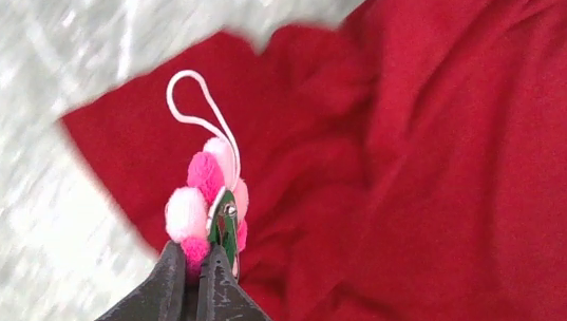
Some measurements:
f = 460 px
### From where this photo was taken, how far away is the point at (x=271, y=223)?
30.0 cm.

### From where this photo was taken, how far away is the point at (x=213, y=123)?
30.9 cm.

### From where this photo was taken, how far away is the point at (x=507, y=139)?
35.3 cm.

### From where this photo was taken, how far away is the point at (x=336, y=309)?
31.9 cm.

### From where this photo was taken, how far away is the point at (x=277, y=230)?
29.8 cm.

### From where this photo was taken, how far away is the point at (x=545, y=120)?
36.6 cm.

